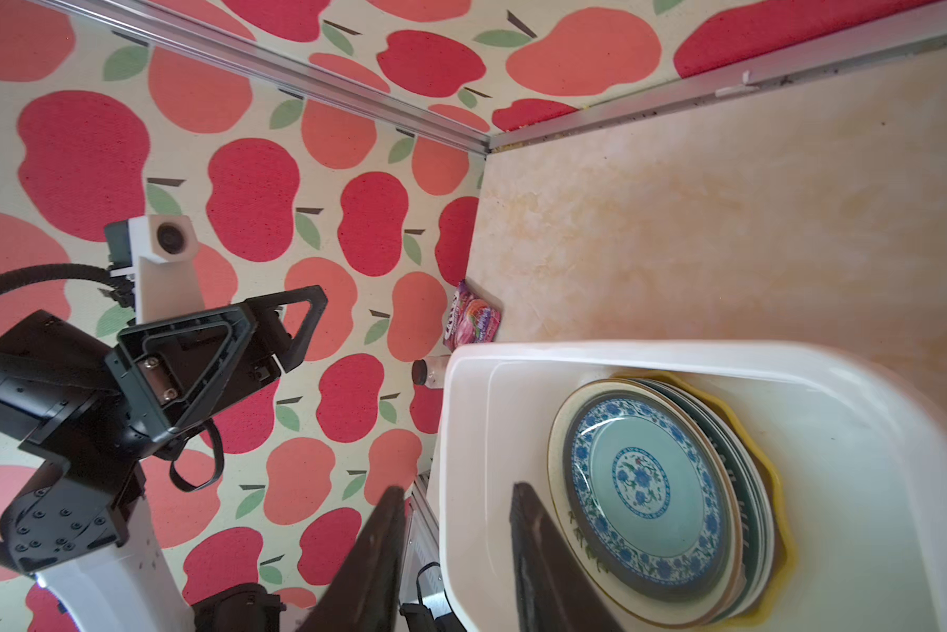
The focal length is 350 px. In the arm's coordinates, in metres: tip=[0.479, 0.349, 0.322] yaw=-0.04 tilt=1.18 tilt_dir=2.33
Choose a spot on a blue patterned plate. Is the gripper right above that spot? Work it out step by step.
Blue patterned plate: at (650, 492)
Where the gripper would land: (836, 448)
Offset right in the picture ≈ -0.108 m
Offset up in the picture ≈ -0.042 m
Picture right, in the arm's axes = (cos(yaw), sin(yaw)) = (cos(-0.04), sin(-0.04)) = (0.999, -0.040)
Picture up, in the arm's axes = (-sin(yaw), cos(yaw)) = (0.040, 0.999)
Move = offset right × picture right + offset up × picture up = -0.108 × (0.999, -0.040) + (-0.042) × (0.040, 0.999) = (-0.110, -0.038) m
Goal = tip + move = (0.479, 0.349) + (-0.110, -0.038) = (0.369, 0.311) m
Length of the move = √((-0.110)² + (-0.038)²) = 0.116 m
Lined up (within 0.02 m)? 0.116 ≥ 0.02, so no
